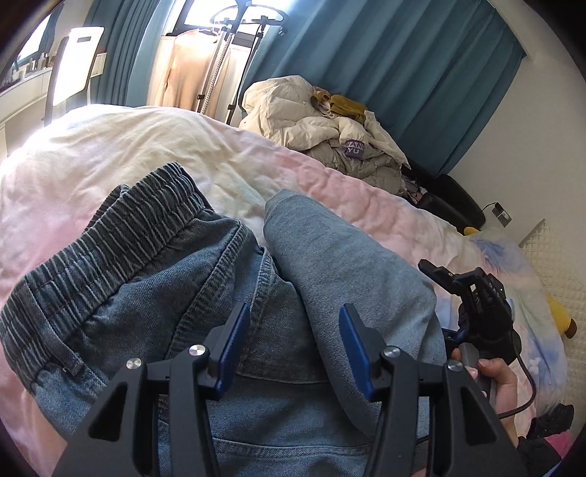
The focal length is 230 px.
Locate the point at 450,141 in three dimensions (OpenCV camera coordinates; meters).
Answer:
(1.256, -0.867, 1.307)

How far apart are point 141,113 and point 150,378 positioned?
0.419 m

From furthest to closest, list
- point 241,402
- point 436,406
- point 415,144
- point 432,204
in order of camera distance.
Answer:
point 415,144, point 432,204, point 241,402, point 436,406

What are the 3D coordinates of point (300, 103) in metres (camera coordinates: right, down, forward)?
(0.035, -0.668, 0.865)

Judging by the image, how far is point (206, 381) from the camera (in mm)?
65

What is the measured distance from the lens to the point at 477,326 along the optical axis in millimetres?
189

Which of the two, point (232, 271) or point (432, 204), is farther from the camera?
point (432, 204)

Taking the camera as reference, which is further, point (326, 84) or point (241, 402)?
point (326, 84)

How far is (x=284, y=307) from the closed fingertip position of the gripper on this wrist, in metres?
0.043

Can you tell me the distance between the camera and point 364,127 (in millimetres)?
937

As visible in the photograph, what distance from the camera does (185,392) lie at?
0.054m

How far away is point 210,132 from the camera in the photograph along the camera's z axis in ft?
1.088

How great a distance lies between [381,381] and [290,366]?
0.104 metres

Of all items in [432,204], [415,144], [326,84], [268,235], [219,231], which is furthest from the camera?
[415,144]

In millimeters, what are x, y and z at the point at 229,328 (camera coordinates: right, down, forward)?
(-28, 35, 93)

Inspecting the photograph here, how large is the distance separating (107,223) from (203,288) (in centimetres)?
7.9

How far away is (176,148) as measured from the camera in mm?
265

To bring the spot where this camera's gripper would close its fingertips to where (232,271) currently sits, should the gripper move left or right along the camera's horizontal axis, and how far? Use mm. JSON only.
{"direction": "left", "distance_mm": 42}

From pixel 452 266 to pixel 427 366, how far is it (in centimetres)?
54.1

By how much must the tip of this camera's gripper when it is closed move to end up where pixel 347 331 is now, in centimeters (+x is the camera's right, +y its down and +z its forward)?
(2.7, 0.4, -2.9)

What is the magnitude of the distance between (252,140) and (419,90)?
138.7 cm

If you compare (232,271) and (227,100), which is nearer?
(232,271)

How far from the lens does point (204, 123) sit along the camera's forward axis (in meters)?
0.338

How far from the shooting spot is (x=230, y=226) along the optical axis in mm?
174

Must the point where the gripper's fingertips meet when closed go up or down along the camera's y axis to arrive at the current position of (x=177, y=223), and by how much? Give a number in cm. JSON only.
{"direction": "up", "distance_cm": 5.3}

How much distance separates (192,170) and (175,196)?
0.152 meters

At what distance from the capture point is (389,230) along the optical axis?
43.6 cm
